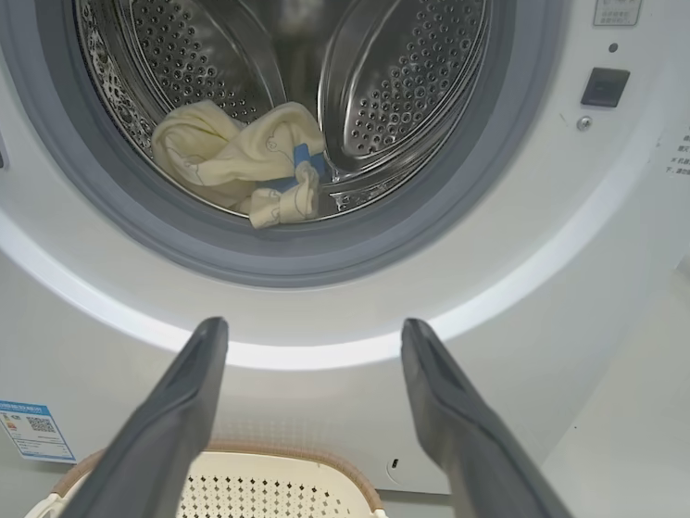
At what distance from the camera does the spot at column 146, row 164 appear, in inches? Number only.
14.2
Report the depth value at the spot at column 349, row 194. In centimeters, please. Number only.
36.7
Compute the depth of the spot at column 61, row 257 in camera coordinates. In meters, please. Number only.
0.326
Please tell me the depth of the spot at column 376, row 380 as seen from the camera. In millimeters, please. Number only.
381
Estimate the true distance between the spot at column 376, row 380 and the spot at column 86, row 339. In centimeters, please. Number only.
24.0
